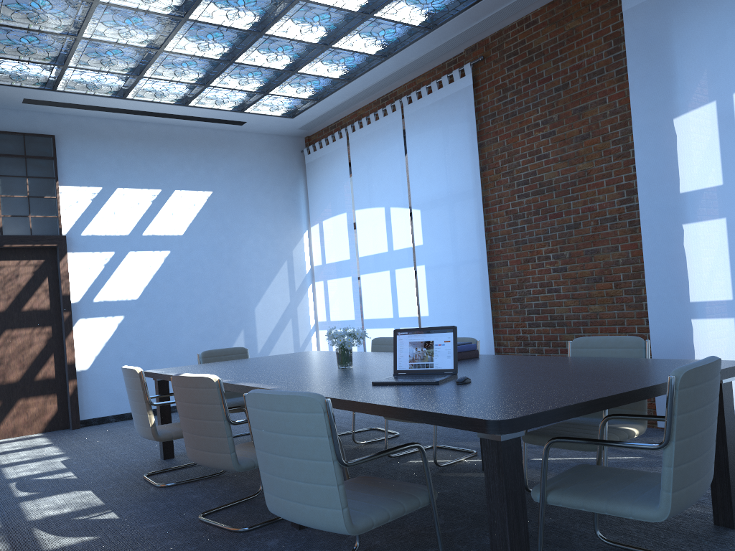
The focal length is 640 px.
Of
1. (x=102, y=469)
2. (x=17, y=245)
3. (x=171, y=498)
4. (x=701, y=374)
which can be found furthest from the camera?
(x=17, y=245)

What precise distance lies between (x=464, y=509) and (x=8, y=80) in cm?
661

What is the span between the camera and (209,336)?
9062mm

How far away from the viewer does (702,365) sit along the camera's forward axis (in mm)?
2382

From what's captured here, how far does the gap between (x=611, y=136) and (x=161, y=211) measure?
5.91 meters

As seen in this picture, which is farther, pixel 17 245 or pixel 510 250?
pixel 17 245

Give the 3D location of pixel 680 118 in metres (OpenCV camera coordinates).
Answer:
(2.47, -1.44, 5.02)

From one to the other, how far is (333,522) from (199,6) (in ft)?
16.1

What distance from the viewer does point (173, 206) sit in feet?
29.1

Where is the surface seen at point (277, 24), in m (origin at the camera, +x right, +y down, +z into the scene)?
(-0.87, -2.66, 6.13)

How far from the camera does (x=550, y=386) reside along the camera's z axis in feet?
9.39

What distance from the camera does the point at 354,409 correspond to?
2.89 meters

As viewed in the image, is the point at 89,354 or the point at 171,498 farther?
the point at 89,354

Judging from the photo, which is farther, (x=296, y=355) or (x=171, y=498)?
(x=296, y=355)

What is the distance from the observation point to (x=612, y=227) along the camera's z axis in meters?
5.67

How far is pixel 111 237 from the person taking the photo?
27.5 ft

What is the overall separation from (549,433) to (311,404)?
6.18 ft

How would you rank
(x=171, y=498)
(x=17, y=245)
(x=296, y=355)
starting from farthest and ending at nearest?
(x=17, y=245) > (x=296, y=355) > (x=171, y=498)

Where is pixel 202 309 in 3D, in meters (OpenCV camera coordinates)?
(-2.35, 0.12, 9.02)

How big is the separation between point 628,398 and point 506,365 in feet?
4.37

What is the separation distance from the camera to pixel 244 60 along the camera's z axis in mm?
6925

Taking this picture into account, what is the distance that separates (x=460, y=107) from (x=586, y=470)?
5.07 m

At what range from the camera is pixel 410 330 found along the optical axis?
363 cm
